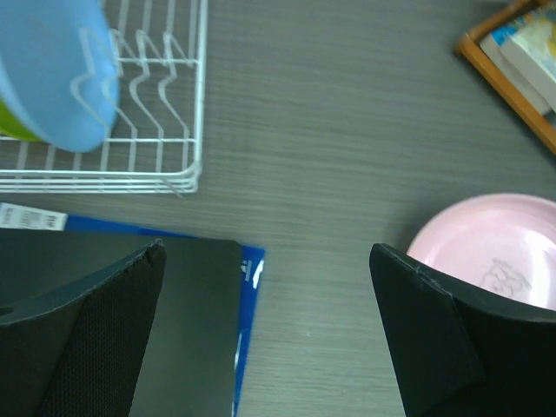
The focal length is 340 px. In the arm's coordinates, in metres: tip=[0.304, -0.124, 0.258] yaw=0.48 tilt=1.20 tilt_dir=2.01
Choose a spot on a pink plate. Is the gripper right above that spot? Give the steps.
Pink plate: at (493, 242)
Where the gripper would land: (252, 294)
Gap right in the image ≈ 0.287 m
Gap up in the image ≈ 0.059 m
Image right, in the arm's axes = (cos(yaw), sin(yaw)) = (cos(0.48), sin(0.48)) = (0.887, 0.462)
Image up, in the arm's axes = (-sin(yaw), cos(yaw)) = (-0.462, 0.887)
Move = gap right · image right + gap up · image up = 0.287 · (0.887, 0.462) + 0.059 · (-0.462, 0.887) = (0.227, 0.185) m
New position = tip + move = (0.304, -0.124) + (0.227, 0.185) = (0.531, 0.061) m
Distance to move = √(0.227² + 0.185²) = 0.293 m
Lined up (within 0.02 m)? 0.293 ≥ 0.02, so no
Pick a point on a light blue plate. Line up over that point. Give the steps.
Light blue plate: at (47, 36)
Where the gripper would land: (252, 294)
Gap right in the image ≈ -0.202 m
Gap up in the image ≈ 0.231 m
Image right, in the arm's axes = (cos(yaw), sin(yaw)) = (cos(0.48), sin(0.48)) = (0.887, 0.462)
Image up, in the arm's axes = (-sin(yaw), cos(yaw)) = (-0.462, 0.887)
Move = gap right · image right + gap up · image up = -0.202 · (0.887, 0.462) + 0.231 · (-0.462, 0.887) = (-0.286, 0.112) m
New position = tip + move = (0.304, -0.124) + (-0.286, 0.112) = (0.018, -0.012) m
Distance to move = √((-0.286)² + 0.112²) = 0.307 m
Lined up before the move (within 0.02 m)? 0.307 ≥ 0.02, so no
